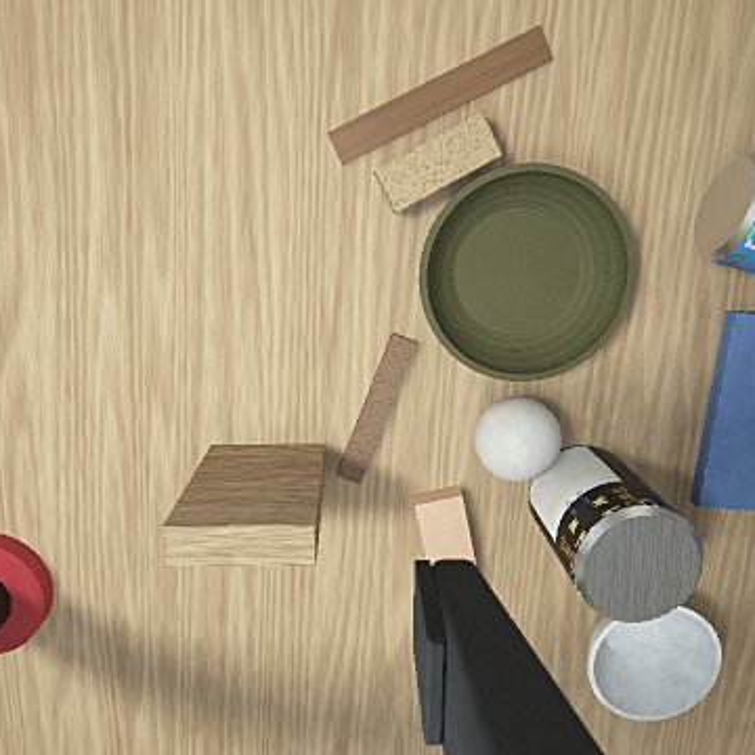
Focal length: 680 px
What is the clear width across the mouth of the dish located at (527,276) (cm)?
13

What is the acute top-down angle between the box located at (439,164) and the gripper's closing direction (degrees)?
28

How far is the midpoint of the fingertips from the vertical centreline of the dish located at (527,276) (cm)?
14

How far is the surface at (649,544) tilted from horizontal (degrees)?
0

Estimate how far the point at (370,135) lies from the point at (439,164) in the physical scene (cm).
5

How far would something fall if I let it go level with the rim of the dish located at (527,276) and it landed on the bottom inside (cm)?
3

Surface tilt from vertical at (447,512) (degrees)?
90

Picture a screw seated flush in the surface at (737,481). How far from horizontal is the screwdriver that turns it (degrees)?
90

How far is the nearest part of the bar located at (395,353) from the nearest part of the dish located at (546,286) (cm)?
2

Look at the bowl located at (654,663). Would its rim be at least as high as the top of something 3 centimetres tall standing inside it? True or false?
True

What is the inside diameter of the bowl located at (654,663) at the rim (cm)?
9

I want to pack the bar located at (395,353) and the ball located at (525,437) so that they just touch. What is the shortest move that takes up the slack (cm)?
6

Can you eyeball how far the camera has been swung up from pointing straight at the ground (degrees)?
14

